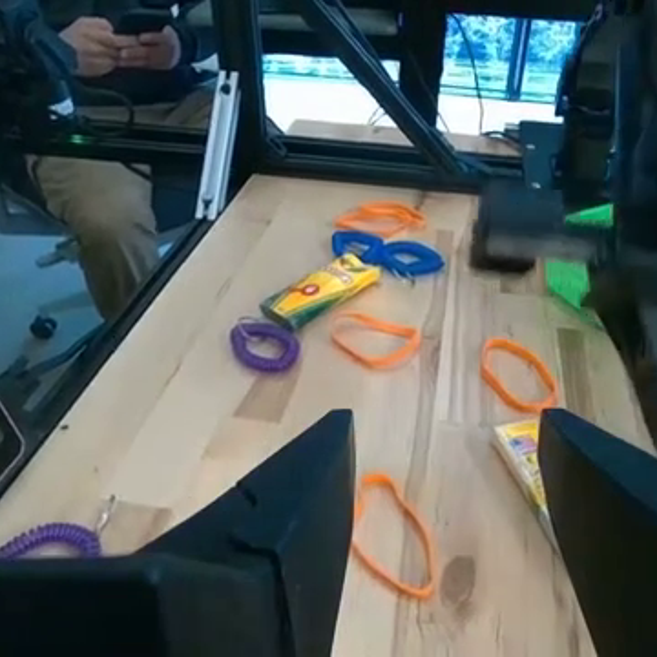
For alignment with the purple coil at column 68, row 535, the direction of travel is left.
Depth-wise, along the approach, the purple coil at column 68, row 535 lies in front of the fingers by 14.6 cm.
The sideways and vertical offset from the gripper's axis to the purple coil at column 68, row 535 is 18.1 cm left and 14.8 cm down.
